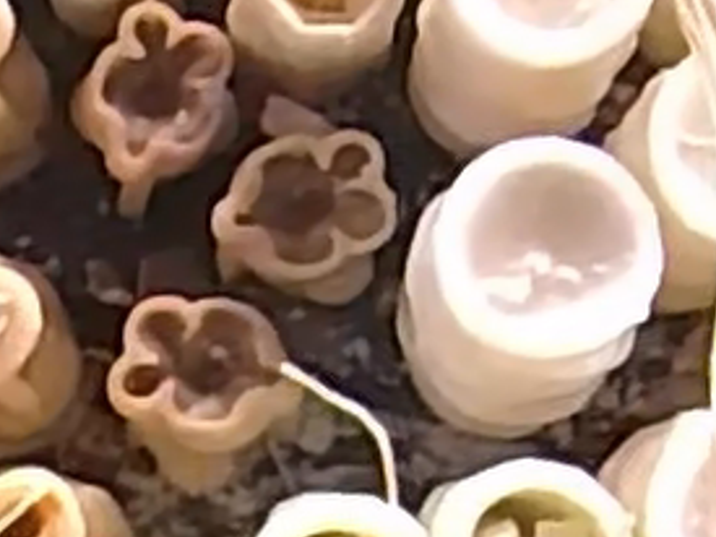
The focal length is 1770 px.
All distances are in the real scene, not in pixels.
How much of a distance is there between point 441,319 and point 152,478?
126 mm

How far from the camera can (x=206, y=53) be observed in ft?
1.711

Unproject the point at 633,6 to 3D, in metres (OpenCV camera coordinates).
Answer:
(0.076, -0.072, 0.482)

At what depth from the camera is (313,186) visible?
1.708 ft

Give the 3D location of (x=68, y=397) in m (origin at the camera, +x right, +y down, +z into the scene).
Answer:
(-0.085, 0.038, 0.530)

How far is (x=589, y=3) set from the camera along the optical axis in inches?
18.86

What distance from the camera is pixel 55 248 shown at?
57.0 centimetres

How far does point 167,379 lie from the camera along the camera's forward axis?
1.648ft

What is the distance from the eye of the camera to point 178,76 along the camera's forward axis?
1.720ft

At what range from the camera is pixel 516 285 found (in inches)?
18.41

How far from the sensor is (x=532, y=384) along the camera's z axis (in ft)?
1.587

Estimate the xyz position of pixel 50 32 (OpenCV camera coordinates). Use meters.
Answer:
(-0.101, -0.077, 0.580)

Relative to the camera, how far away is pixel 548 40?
0.481 m

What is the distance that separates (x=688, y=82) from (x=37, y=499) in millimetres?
205
